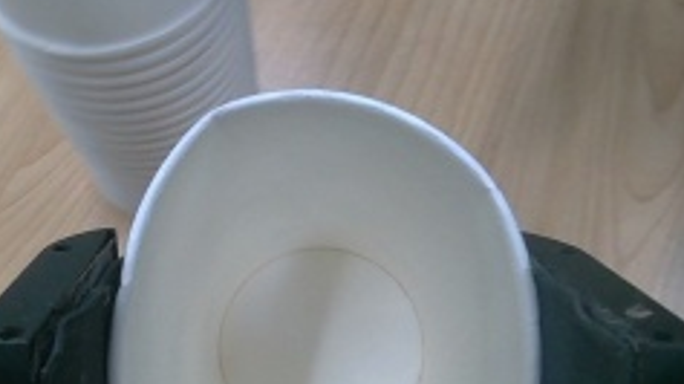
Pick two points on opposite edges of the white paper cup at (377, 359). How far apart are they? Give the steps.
Actual span ≈ 6.1 cm
Endpoints: (111, 359), (538, 359)
Span in pixels = 538 − 111 = 427 px
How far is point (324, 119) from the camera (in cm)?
9.5
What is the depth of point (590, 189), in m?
0.241
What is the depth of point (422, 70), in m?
0.265
